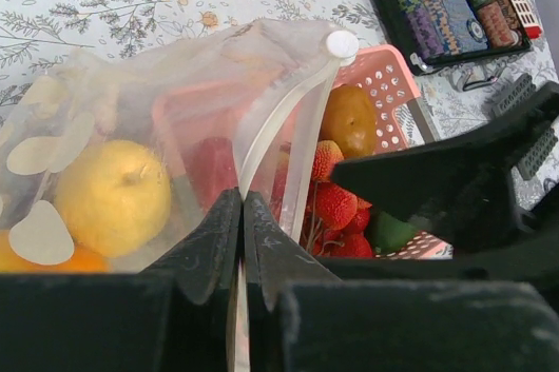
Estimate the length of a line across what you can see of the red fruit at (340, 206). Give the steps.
True span ≈ 3.5 cm
Endpoints: (315, 206), (355, 206)
Apparent span = 355 - 315 = 40 px
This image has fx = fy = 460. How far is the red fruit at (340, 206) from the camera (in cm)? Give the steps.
Depth = focal length * true span / apparent span = 460 * 3.5 / 40 = 40.2 cm
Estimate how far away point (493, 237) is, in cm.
21.0
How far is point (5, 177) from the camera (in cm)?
30.2
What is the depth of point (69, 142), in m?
0.301
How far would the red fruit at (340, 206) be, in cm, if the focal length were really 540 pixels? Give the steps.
Depth = focal length * true span / apparent span = 540 * 3.5 / 40 = 47.2 cm
